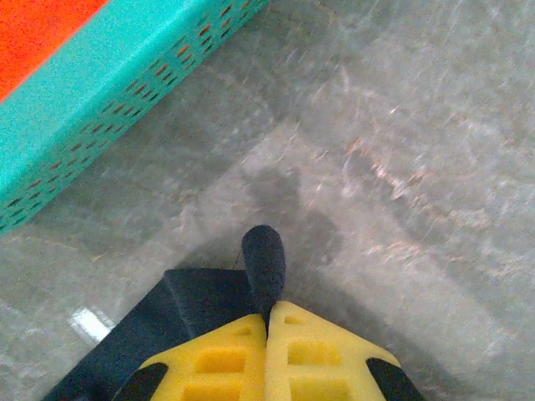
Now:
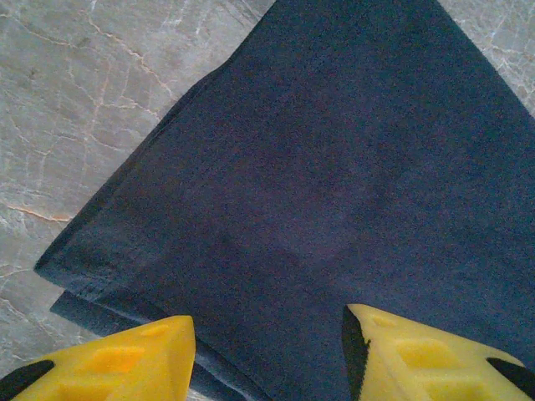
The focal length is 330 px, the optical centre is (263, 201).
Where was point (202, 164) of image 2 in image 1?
out of view
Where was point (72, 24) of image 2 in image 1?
out of view
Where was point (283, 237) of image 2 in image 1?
out of view
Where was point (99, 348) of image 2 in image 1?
on the gripper
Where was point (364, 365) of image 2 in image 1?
on the gripper
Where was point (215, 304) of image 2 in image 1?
out of view
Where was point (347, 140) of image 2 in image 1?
out of view
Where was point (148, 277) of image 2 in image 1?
out of view
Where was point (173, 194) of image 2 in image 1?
out of view
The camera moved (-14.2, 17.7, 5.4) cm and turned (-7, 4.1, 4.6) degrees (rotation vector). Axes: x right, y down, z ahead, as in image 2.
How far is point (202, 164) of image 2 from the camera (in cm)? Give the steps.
In image 1: out of view, so can't triangulate
Depth by eye ≈ 12.9 cm
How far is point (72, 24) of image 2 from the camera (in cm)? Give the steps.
In image 1: out of view, so can't triangulate
Depth by eye ≈ 12.3 cm
